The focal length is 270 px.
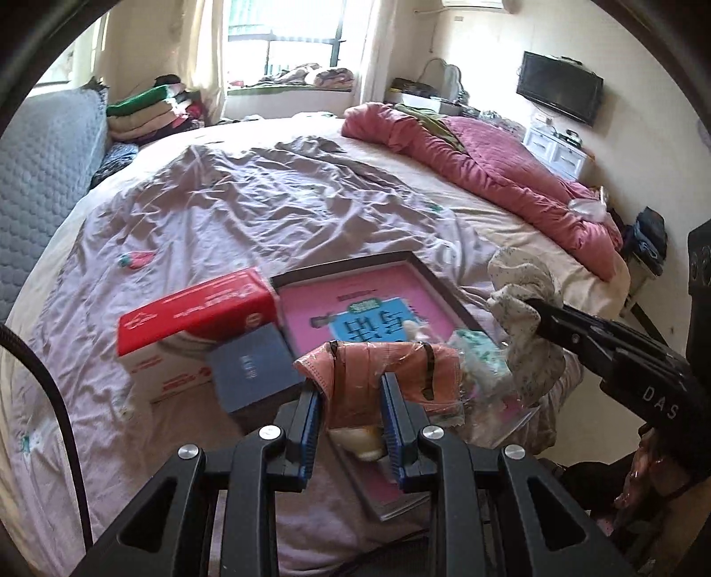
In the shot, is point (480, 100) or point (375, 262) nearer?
point (375, 262)

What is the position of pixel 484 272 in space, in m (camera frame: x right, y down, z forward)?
(0.240, -0.070, 0.455)

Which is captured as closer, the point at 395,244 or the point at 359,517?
the point at 359,517

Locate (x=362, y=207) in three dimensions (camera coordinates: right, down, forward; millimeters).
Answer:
(19, -210, 532)

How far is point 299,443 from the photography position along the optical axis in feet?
0.246

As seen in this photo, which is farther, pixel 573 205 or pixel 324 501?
pixel 573 205

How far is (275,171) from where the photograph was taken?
26.77 inches

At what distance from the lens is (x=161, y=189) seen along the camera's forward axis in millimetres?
490

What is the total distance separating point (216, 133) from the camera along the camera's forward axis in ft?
3.498

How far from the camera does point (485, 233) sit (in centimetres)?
57.6

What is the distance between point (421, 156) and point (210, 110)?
2.045 metres

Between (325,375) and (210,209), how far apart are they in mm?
533

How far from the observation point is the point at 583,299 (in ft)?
1.520

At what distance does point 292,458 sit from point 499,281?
5.46 inches

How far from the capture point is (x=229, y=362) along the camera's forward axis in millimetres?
227

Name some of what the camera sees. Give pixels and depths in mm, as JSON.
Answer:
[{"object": "salmon-pink cloth", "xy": [378, 368], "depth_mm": 125}, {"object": "bed sheet", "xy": [249, 213], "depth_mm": 505}]

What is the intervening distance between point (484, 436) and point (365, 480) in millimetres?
117

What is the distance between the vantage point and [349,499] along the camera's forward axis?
202 millimetres
